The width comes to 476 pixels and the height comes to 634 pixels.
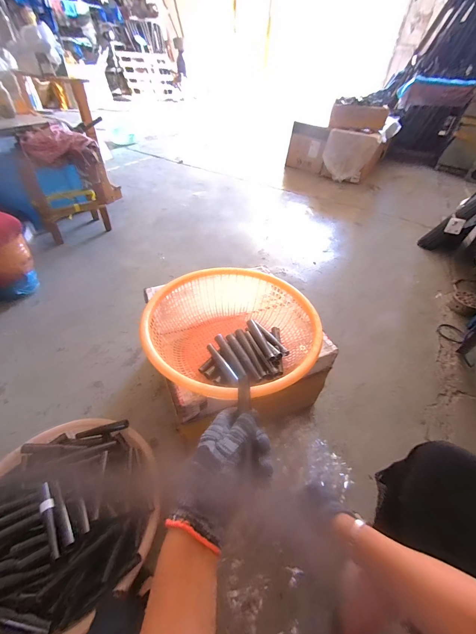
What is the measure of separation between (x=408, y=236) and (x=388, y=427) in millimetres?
1514

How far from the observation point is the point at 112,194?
6.084 ft

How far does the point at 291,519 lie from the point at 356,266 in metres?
1.368

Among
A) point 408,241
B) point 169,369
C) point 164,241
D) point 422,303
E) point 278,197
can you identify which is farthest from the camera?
point 278,197

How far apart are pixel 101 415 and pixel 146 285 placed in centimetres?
63.9

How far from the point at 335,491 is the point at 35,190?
189.4 centimetres

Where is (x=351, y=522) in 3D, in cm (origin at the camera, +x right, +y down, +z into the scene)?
(18.2, 32.9, 42.9)

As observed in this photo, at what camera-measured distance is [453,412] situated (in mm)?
948

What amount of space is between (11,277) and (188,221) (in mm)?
1061

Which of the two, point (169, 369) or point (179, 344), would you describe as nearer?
point (169, 369)

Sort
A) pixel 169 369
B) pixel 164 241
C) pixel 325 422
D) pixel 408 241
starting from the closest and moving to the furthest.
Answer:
pixel 169 369 < pixel 325 422 < pixel 164 241 < pixel 408 241

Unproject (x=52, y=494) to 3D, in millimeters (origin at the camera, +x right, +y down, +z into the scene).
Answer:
(-392, 376, 565)

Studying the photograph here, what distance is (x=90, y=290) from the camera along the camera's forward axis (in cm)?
124.3

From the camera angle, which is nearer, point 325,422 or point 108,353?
point 325,422

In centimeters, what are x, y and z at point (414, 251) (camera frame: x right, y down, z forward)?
(113.7, -42.5, 172.2)

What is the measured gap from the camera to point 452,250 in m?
1.666

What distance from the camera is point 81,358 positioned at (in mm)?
998

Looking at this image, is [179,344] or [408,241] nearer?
[179,344]

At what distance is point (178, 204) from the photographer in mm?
1982

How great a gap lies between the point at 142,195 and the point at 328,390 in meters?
1.856

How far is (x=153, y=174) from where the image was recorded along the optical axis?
2488mm

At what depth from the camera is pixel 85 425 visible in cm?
72.2

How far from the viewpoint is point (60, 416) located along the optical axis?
84.3 centimetres
